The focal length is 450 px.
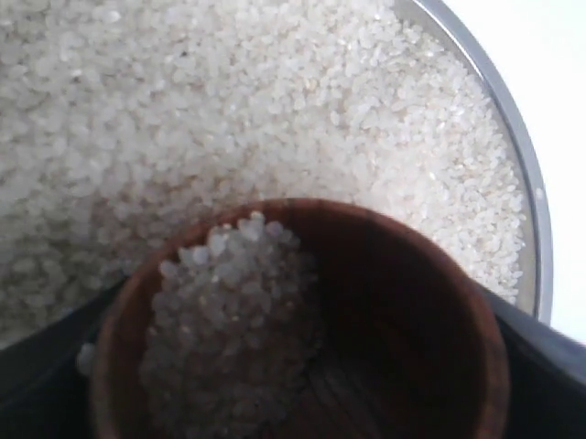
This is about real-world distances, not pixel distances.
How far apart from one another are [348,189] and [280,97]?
0.038 m

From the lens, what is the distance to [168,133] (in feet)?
0.438

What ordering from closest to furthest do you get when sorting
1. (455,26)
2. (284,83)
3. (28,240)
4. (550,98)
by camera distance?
(28,240) < (284,83) < (455,26) < (550,98)

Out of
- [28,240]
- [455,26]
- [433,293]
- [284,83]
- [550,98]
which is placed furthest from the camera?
[550,98]

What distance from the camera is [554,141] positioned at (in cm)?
22.9

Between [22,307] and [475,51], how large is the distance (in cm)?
17.3

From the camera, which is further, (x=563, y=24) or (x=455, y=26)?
(x=563, y=24)

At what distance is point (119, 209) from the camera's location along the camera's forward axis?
12.6cm

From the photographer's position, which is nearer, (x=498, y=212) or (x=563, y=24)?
(x=498, y=212)

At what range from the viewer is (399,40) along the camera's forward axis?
16.6cm

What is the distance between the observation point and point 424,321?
0.100m

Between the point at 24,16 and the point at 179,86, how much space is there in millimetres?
42

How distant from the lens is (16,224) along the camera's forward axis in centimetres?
11.7

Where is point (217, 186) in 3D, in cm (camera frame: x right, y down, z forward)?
(-2.3, -0.5, 13.7)

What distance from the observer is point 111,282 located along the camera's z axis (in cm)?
12.3

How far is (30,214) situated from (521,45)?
22.2cm

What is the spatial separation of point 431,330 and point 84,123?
103 millimetres

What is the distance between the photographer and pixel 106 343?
8.0cm

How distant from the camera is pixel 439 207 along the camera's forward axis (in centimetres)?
16.7

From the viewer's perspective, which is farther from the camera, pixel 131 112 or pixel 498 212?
pixel 498 212

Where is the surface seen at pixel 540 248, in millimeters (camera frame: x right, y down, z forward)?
(101, 19, 185)

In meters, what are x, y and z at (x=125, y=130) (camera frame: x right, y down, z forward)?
(-0.047, -0.020, 0.128)
